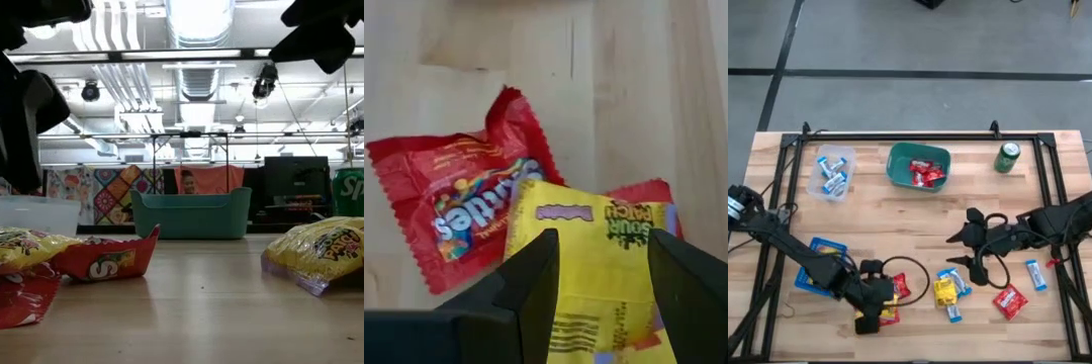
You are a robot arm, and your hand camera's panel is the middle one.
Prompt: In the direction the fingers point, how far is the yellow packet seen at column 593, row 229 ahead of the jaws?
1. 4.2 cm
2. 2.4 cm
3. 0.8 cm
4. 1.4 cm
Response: 2

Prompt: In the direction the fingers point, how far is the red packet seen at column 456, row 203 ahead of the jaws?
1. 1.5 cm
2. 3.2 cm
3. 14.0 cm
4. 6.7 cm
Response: 2

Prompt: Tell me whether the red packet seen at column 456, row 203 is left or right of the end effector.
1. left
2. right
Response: 1

